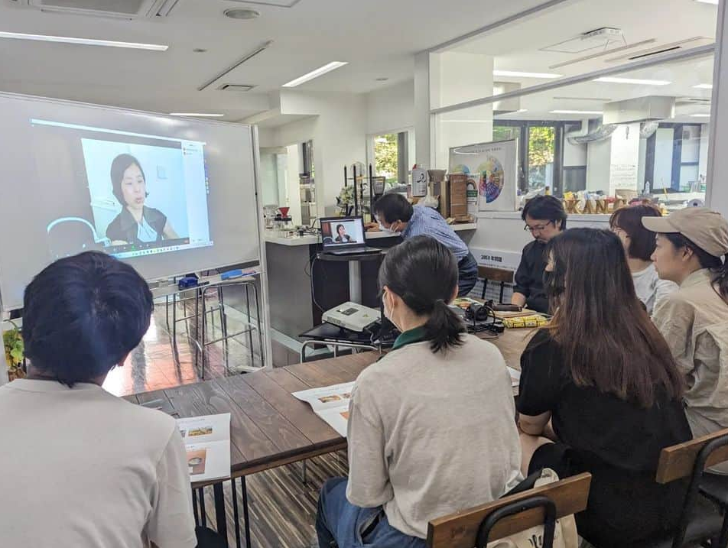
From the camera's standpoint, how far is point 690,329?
1631 mm

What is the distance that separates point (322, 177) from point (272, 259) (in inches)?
127

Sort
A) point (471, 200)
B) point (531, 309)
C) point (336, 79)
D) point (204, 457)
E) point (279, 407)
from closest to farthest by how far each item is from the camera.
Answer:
point (204, 457)
point (279, 407)
point (531, 309)
point (471, 200)
point (336, 79)

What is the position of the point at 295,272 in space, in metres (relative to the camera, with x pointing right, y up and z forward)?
(-0.58, 0.01, 4.54)

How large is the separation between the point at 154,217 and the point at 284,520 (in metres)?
1.66

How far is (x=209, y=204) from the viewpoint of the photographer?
3.34 m

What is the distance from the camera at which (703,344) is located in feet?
5.26

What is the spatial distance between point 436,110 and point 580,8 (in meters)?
1.55

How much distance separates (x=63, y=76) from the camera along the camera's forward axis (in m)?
5.87

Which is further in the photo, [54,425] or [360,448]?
[360,448]

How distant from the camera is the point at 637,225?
96.3 inches

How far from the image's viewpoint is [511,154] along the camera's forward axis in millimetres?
4715

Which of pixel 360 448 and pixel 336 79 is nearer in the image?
pixel 360 448

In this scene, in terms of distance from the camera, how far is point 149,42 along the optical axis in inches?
184

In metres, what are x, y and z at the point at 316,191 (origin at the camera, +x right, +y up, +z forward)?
(-0.71, 1.23, 8.06)

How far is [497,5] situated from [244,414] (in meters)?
3.72

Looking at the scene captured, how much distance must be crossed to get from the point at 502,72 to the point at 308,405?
19.4 ft

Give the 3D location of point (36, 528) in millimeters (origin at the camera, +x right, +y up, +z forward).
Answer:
(-486, -377, 777)

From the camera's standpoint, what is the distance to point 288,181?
378 inches

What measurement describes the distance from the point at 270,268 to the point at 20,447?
13.7ft

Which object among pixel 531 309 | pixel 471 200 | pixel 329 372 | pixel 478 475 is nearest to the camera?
pixel 478 475

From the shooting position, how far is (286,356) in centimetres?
456

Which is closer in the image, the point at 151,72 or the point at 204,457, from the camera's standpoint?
the point at 204,457
